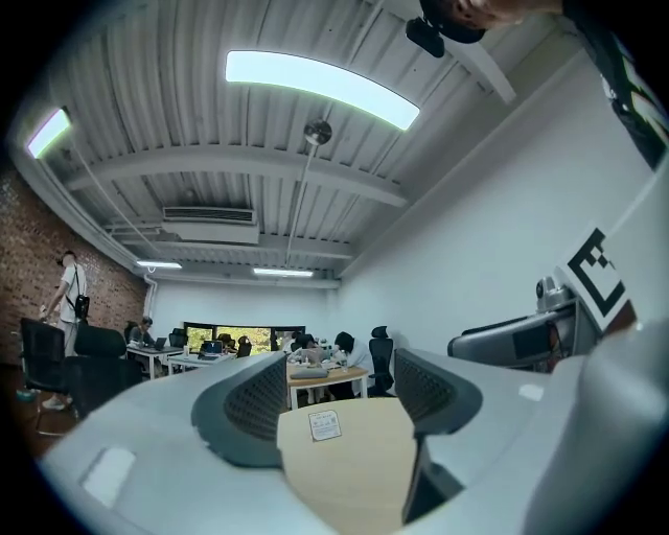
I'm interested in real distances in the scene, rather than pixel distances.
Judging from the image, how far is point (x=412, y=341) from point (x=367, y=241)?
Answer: roughly 1.711 meters
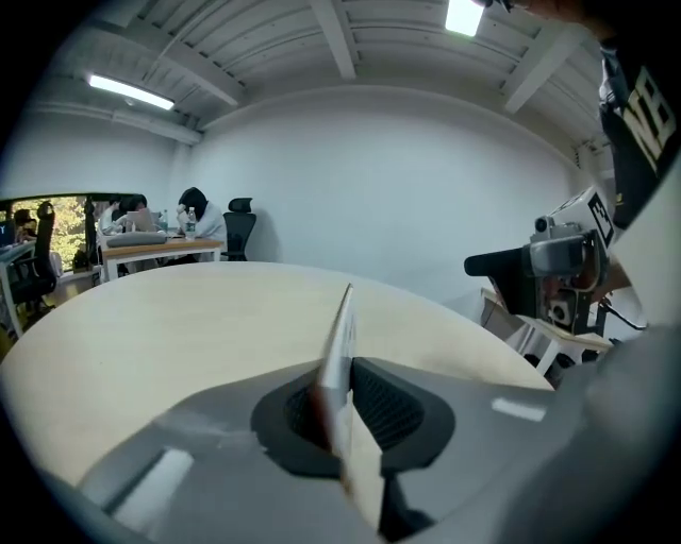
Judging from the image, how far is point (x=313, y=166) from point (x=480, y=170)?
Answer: roughly 1.599 meters
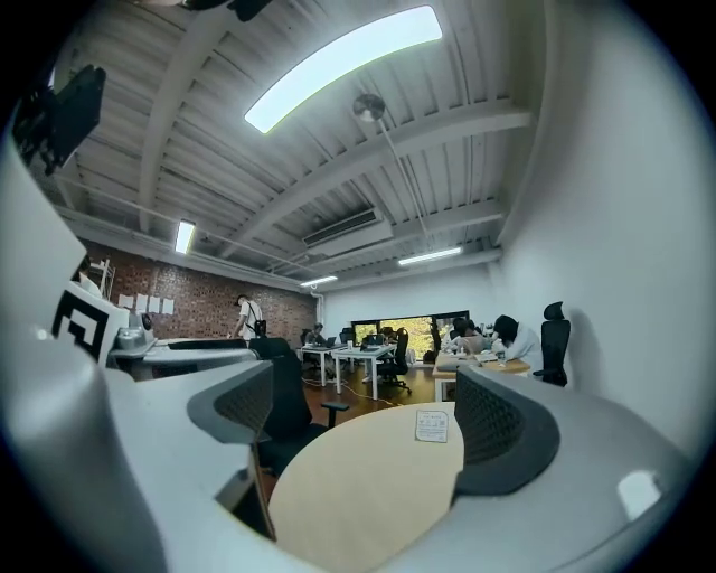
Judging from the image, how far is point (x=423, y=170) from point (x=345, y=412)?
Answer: roughly 3.214 meters
